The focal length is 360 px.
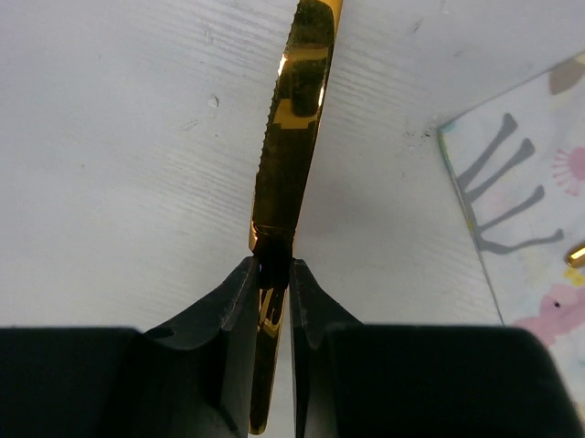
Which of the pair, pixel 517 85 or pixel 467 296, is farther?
pixel 467 296

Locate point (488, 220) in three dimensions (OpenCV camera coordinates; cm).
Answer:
(9.7, -0.2, 17.2)

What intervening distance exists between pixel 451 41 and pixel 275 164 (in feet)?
0.295

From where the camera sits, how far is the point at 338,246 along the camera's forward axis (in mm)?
180

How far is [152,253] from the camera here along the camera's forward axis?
184mm

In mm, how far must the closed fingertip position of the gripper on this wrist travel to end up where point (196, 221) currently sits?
52

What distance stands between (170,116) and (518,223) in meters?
0.172

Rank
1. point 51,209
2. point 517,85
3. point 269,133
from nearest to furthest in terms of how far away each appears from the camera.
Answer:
point 269,133, point 517,85, point 51,209

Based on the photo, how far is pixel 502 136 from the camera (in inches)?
6.18

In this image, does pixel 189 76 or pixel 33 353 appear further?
pixel 189 76

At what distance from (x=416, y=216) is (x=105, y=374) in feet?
0.532

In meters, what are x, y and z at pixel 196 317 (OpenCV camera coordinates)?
(-0.022, 0.022, 0.084)

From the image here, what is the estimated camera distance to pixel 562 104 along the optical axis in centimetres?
15.2

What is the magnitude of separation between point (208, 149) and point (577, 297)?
0.204 meters

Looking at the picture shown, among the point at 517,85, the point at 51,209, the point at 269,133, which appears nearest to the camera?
the point at 269,133

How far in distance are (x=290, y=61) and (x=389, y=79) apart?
0.051m

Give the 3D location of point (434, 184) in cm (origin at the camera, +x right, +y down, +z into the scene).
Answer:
(6.8, -1.9, 16.7)

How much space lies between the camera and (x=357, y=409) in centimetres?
3.0

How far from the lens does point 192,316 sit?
0.085 meters

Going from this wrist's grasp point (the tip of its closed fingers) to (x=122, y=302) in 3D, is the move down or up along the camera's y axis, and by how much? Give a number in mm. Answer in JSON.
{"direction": "down", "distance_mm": 26}

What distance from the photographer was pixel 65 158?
0.167 metres

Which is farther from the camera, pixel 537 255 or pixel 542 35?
pixel 537 255

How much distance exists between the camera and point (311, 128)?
0.413ft

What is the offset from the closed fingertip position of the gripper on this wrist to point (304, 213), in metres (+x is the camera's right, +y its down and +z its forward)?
(0.013, -0.022, 0.025)

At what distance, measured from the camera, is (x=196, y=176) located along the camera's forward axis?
6.64 inches

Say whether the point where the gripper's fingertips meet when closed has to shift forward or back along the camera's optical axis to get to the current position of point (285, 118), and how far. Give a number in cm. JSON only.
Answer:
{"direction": "back", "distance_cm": 2.4}
